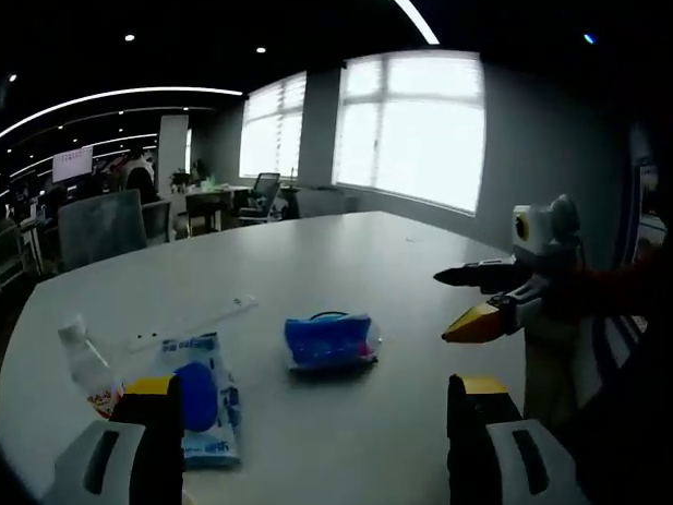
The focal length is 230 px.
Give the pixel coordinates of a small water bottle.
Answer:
(88, 369)

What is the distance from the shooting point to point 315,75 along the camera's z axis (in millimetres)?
2539

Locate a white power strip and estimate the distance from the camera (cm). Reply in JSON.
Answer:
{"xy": [195, 323], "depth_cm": 38.4}

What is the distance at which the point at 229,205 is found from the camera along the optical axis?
2720 millimetres

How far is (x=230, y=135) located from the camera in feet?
14.054

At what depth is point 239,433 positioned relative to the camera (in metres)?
0.203

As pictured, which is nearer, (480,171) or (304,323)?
(304,323)

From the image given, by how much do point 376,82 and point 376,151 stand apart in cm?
86.8

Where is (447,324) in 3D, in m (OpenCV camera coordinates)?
(0.249, 0.155, 0.456)

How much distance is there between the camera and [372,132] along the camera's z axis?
2298mm

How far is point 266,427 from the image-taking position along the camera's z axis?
8.71 inches

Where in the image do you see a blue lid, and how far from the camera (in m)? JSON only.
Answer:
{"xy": [195, 396], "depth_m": 0.223}

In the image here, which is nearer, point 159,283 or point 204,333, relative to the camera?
point 204,333

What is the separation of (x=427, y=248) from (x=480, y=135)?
4.685ft

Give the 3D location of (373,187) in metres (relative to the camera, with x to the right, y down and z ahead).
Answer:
(0.403, -0.712, 2.436)

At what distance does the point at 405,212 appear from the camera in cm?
221.2

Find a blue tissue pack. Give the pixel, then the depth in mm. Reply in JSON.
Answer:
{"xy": [329, 341], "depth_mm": 321}

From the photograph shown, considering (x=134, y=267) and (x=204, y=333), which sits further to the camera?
(x=134, y=267)

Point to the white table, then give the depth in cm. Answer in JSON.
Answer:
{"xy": [348, 254], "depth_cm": 78.8}

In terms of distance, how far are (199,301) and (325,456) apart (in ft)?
1.370

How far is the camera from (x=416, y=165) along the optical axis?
2.048m

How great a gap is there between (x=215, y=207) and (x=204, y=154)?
3195 mm
